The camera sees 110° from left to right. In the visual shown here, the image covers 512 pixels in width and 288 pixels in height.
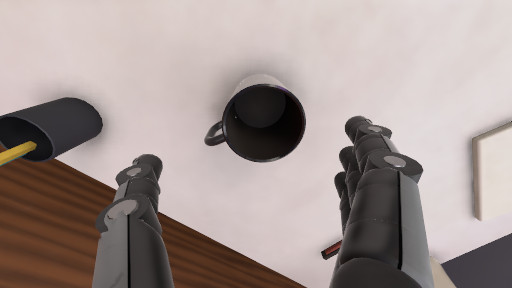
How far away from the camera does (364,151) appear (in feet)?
0.279

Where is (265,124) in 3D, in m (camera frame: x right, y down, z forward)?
(0.015, -0.032, 0.291)

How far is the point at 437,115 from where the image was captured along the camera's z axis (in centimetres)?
29.7

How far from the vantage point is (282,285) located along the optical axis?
2.379ft

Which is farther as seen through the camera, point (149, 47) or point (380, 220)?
point (149, 47)

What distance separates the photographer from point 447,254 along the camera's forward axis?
48.1 centimetres

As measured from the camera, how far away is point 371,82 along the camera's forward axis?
0.886 ft

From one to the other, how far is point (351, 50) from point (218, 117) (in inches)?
8.49

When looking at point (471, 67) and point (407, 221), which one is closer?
point (407, 221)

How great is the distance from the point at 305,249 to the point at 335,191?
196 mm

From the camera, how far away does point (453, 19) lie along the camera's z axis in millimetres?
235

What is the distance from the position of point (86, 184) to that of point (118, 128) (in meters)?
0.333

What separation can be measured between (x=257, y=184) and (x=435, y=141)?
329 mm

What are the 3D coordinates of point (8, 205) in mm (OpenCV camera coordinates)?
(-505, 125, 367)

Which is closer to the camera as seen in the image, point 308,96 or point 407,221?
point 407,221

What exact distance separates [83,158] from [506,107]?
0.721m

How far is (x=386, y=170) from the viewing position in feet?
0.212

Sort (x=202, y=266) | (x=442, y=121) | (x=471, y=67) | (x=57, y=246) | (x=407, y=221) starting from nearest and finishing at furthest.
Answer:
(x=407, y=221), (x=471, y=67), (x=442, y=121), (x=57, y=246), (x=202, y=266)

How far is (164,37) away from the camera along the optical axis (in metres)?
0.238

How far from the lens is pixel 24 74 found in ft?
0.836

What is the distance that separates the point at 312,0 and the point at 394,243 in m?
0.274

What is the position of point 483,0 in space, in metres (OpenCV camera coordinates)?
(0.287, -0.181, 0.227)

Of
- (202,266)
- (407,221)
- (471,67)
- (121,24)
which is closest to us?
(407,221)
